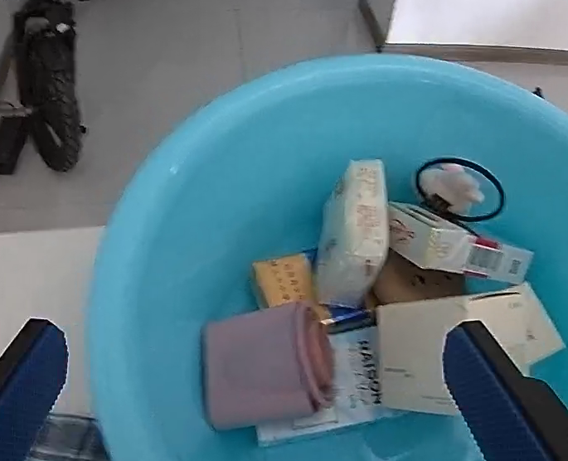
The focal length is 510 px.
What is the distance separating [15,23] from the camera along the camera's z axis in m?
0.97

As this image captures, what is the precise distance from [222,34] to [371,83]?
1.44 m

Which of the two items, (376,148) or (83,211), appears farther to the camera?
(83,211)

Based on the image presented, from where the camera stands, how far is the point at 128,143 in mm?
1316

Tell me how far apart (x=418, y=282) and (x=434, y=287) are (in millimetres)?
10

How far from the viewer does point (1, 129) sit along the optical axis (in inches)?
49.35

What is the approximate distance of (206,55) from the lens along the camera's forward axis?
1521 millimetres

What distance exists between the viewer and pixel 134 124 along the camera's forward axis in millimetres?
1349

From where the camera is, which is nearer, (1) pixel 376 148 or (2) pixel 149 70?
(1) pixel 376 148

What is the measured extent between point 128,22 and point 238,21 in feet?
1.26

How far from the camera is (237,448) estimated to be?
257mm

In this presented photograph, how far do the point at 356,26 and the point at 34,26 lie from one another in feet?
3.54

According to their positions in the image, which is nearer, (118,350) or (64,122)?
(118,350)

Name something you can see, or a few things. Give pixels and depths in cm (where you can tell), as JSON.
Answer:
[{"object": "tissue pack", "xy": [351, 236], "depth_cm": 26.7}, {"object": "rolled purple band", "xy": [264, 369]}]

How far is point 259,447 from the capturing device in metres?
0.27

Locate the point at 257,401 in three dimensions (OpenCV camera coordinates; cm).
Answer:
(-1.3, 8.7, 24.8)

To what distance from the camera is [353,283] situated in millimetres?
274

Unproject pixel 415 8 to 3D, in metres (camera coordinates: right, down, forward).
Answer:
(0.411, -0.667, 1.413)
